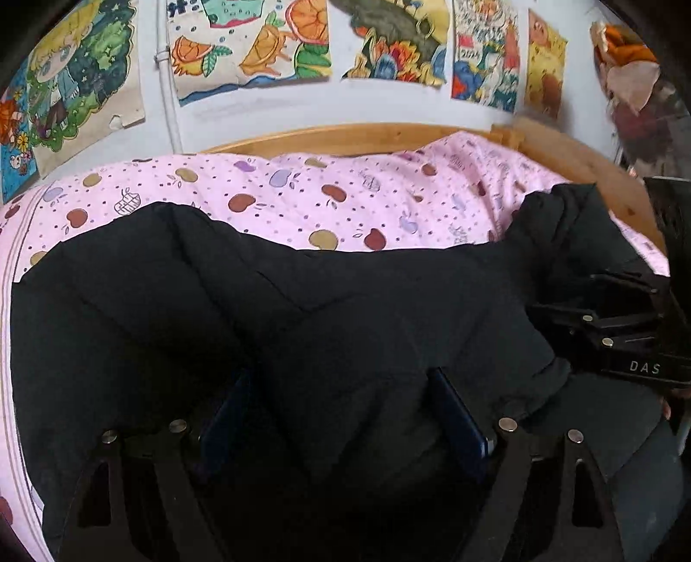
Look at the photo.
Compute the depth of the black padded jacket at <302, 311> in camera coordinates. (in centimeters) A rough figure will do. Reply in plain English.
It's about 11 cm away.
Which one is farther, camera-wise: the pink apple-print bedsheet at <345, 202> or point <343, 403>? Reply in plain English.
The pink apple-print bedsheet at <345, 202> is further.
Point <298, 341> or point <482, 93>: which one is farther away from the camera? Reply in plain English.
Probably point <482, 93>.
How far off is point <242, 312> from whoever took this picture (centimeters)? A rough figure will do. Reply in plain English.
Approximately 10 cm.
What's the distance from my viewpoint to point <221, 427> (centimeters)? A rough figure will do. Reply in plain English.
Close to 7 cm.
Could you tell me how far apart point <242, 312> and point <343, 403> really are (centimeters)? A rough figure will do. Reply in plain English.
I'd say 5 cm.
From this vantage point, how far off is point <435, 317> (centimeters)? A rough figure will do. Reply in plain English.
Point <435, 317> sits about 12 cm away.
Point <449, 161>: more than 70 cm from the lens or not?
nope
